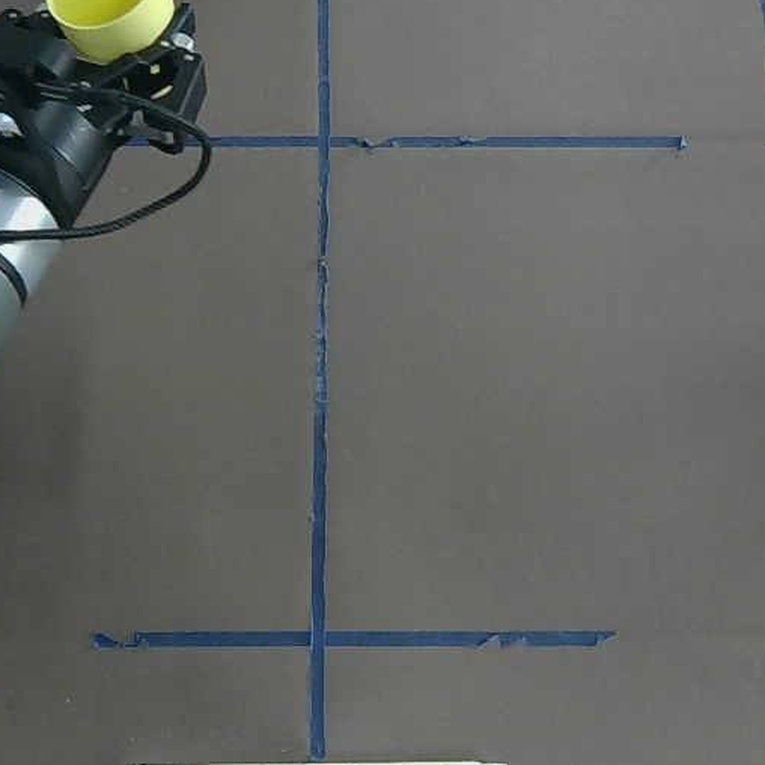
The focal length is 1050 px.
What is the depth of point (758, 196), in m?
0.89
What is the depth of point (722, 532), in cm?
78.8
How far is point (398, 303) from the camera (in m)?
0.85
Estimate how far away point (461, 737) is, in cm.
73.5
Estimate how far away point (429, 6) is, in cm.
94.7
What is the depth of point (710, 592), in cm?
76.9
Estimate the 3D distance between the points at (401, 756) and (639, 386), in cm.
32.5
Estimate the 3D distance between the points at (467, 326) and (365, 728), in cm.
30.7
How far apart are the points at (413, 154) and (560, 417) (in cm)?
25.2
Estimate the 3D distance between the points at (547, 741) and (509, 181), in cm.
43.1
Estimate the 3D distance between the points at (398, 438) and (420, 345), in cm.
7.6
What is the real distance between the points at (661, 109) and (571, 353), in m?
0.24
